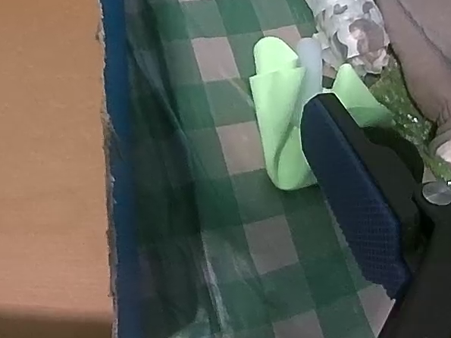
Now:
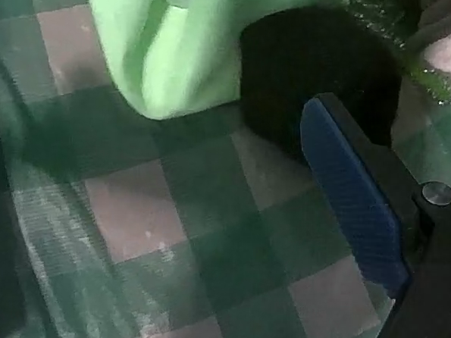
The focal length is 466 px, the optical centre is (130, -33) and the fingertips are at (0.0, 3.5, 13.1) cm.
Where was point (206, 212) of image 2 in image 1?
[311, 247]
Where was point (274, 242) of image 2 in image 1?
[350, 266]
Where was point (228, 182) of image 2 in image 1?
[324, 230]
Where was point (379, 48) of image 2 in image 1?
[411, 150]
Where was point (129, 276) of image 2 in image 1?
[266, 285]
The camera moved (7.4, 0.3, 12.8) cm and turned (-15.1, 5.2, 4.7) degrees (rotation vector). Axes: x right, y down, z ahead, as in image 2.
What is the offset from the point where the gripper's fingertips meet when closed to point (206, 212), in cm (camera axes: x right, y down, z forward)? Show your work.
Match in image 1: (311, 247)
Lens distortion: too large to triangulate
Estimated depth: about 16.2 cm
Right of the camera: about 3.0 cm
Down from the camera: about 9.6 cm
From the fingertips = (right, down, depth) - fingertips = (3.0, 9.6, 16.2) - (0.0, 3.5, 13.1) = (3.0, 6.1, 3.1) cm
Between the fingers? no
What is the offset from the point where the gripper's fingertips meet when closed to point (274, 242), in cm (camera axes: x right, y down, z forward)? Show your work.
Match in image 1: (350, 266)
Lens distortion: too large to triangulate
Estimated depth: about 15.5 cm
Right of the camera: about 5.7 cm
Down from the camera: about 10.9 cm
From the fingertips = (right, down, depth) - fingertips = (5.7, 10.9, 15.5) - (0.0, 3.5, 13.1) = (5.7, 7.4, 2.4) cm
Between the fingers? no
